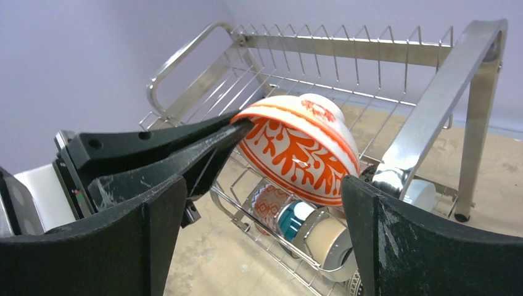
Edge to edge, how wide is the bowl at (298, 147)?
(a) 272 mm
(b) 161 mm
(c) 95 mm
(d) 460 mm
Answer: (c) 95 mm
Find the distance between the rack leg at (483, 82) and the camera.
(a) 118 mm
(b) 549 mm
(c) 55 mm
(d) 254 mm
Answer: (d) 254 mm
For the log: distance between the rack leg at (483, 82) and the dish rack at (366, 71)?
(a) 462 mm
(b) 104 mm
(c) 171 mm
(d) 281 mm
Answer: (a) 462 mm
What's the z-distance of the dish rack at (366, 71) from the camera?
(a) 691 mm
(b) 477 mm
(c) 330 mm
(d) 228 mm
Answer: (a) 691 mm
